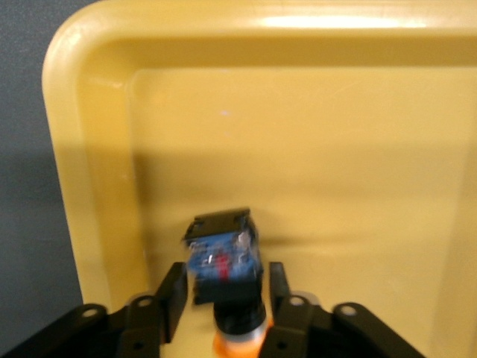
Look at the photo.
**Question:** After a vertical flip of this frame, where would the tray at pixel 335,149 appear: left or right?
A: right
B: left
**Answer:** A

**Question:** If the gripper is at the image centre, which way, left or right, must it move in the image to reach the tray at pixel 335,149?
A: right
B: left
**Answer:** A

